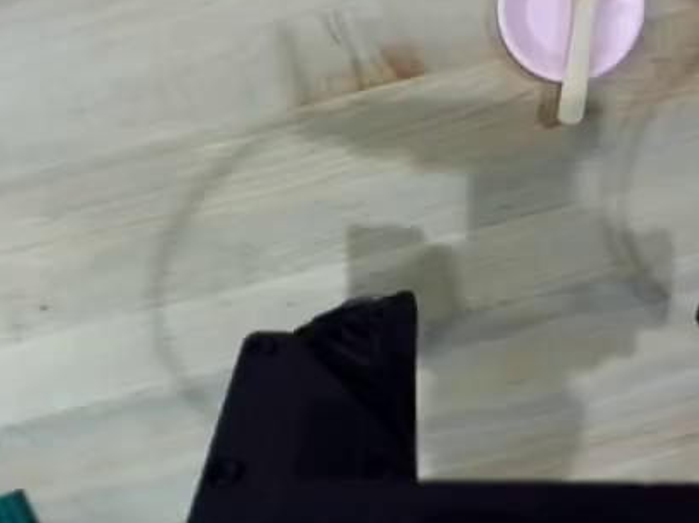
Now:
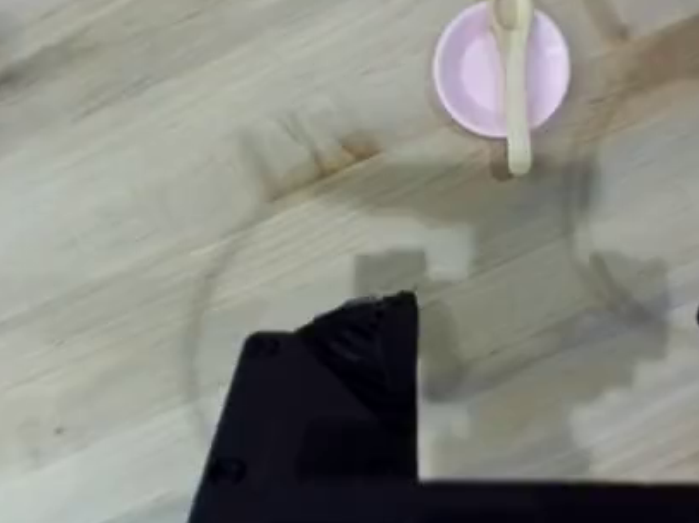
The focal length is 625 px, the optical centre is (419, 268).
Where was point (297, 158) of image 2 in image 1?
[336, 64]
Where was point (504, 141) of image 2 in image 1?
[558, 86]
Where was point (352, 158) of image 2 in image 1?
[395, 75]
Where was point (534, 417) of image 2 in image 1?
[531, 374]
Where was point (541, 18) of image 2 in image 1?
out of view
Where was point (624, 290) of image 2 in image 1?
[647, 263]
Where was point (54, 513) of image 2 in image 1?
[27, 389]
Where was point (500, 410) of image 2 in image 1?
[498, 362]
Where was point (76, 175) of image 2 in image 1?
[94, 39]
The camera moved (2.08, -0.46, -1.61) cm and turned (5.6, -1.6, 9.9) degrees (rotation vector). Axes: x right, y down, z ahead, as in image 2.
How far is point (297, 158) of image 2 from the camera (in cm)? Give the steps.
Match in image 1: (336, 64)
Lens distortion: small
Without the rotation = (336, 64) rotated by (-5.6, 1.6, -9.9) degrees = (328, 145)
Shift in x = 328 - 297 = 31 px
Pixels from centre = 328 - 419 = -91 px
Depth = (focal length × move right - pixels from centre × move ahead) / shift = (625 × 2.08 - (-91) × (-1.61)) / 31 = (1300 - 146.51) / 31 = 1153.49 / 31 = 37.2 cm
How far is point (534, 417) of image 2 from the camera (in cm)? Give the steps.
Match in image 1: (531, 374)
Lens distortion: small
Without the rotation = (531, 374) rotated by (-5.6, 1.6, -9.9) degrees = (574, 415)
Shift in x = 574 - 534 = 40 px
Pixels from centre = 574 - 419 = 155 px
Depth = (focal length × move right - pixels from centre × move ahead) / shift = (625 × 2.08 - 155 × (-1.61)) / 40 = (1300 - (-249.55)) / 40 = 1549.55 / 40 = 38.7 cm
